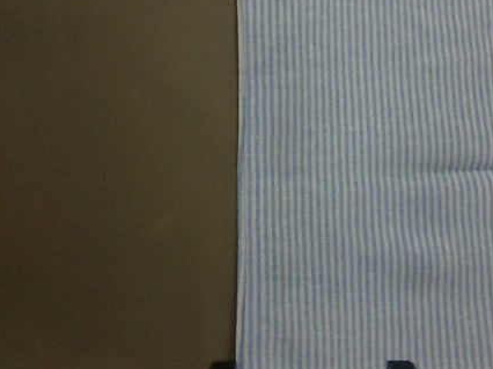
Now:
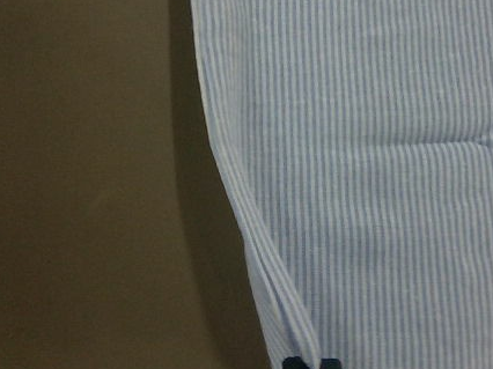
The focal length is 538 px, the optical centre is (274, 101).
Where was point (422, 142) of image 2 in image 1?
[477, 170]
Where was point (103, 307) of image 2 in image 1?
[166, 327]
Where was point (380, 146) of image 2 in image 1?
[434, 173]
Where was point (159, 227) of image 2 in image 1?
[219, 249]
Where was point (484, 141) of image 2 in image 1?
out of view
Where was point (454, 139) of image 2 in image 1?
out of view
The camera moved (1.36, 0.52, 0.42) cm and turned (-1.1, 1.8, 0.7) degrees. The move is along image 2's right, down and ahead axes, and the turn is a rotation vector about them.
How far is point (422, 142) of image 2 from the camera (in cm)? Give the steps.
Same point in image 1: (477, 170)
Lens distortion: small
With the camera's turn undone = (477, 170) rotated by (1.1, -1.8, -0.7) degrees = (458, 156)
Disparity in x = 458 - 422 = 36 px
Pixels from centre = 458 - 274 = 184 px
Depth = (focal length × move right - pixels from centre × move ahead) / disparity = (538 × 1.36 - 184 × 0.42) / 36 = (731.68 - 77.28) / 36 = 654.4 / 36 = 18.2 cm
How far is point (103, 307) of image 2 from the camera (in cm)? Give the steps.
Same point in image 1: (166, 327)
Lens distortion: small
With the camera's turn undone = (166, 327) rotated by (1.1, -1.8, -0.7) degrees = (152, 318)
Disparity in x = 152 - 103 = 49 px
Pixels from centre = 152 - 274 = -122 px
Depth = (focal length × move right - pixels from centre × move ahead) / disparity = (538 × 1.36 - (-122) × 0.42) / 49 = (731.68 - (-51.24)) / 49 = 782.92 / 49 = 16.0 cm
